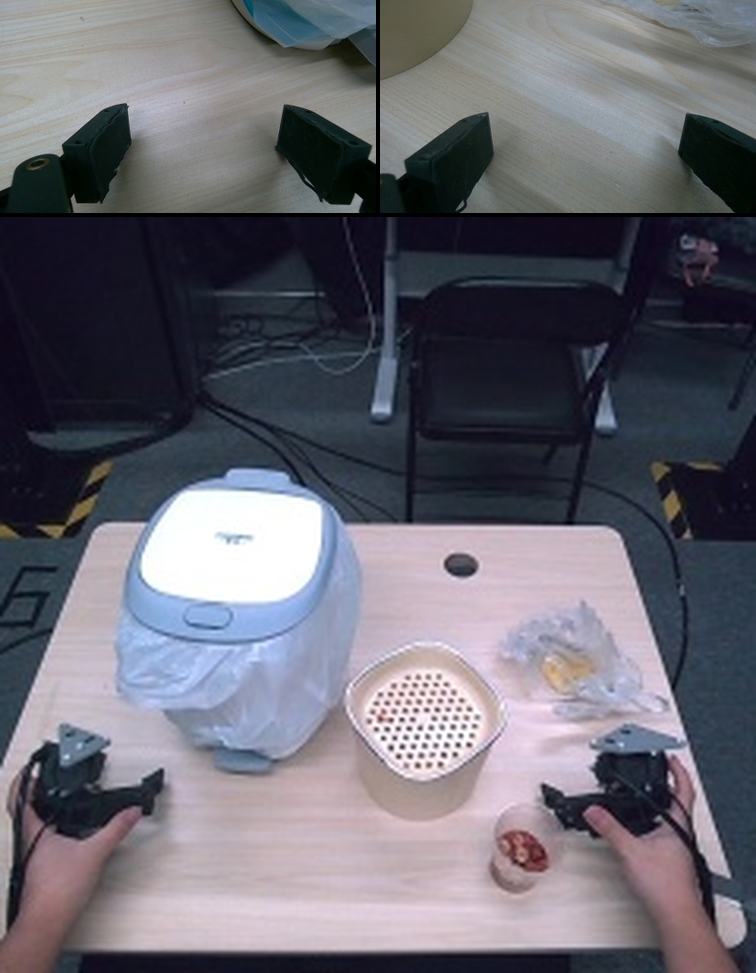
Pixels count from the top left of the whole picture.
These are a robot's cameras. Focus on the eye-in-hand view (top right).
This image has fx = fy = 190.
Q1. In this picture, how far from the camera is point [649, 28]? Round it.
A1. 14 centimeters

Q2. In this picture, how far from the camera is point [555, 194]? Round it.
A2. 9 centimeters

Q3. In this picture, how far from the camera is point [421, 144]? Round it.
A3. 10 centimeters

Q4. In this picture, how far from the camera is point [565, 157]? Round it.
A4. 10 centimeters

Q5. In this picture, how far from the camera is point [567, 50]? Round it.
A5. 13 centimeters

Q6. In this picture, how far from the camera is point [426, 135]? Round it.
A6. 10 centimeters

